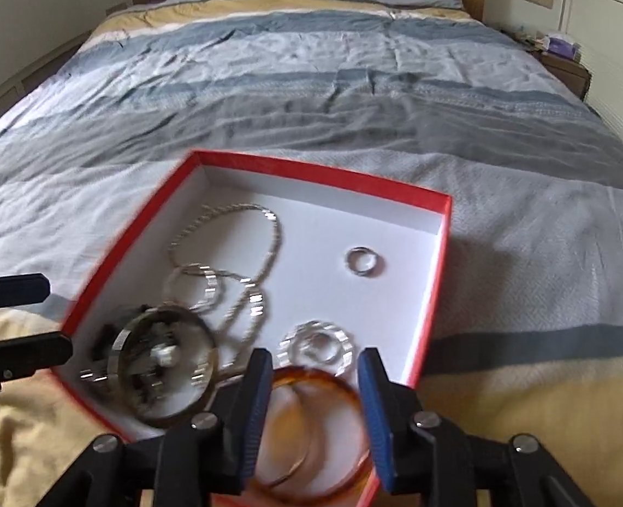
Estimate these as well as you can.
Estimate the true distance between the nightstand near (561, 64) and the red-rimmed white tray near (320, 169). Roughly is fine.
The actual distance between the nightstand near (561, 64) and the red-rimmed white tray near (320, 169) is close to 157 cm.

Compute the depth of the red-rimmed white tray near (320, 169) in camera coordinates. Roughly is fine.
The camera sees the red-rimmed white tray near (320, 169) at a depth of 23 cm.

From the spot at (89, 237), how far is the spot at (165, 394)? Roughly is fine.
As the crow flies, the spot at (89, 237) to the spot at (165, 394) is 18 cm.

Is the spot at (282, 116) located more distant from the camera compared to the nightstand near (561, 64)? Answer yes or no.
No

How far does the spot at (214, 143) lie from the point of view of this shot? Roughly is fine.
The spot at (214, 143) sits 34 cm from the camera.

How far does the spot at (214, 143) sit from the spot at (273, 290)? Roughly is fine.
The distance separating the spot at (273, 290) and the spot at (214, 143) is roughly 21 cm.

